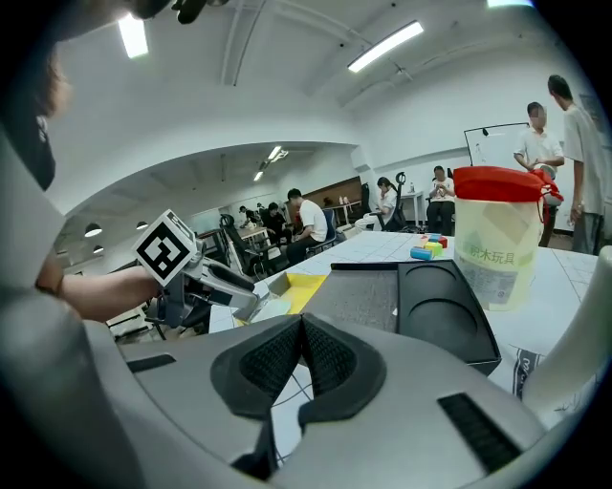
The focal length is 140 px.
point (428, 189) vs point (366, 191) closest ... point (428, 189)
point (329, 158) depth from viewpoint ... 13 feet
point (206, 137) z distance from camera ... 5 feet
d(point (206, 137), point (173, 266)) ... 8 feet
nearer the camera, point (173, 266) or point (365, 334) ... point (365, 334)
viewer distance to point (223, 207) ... 14 feet
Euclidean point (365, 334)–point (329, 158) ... 16 feet
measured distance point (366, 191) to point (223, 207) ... 14 feet
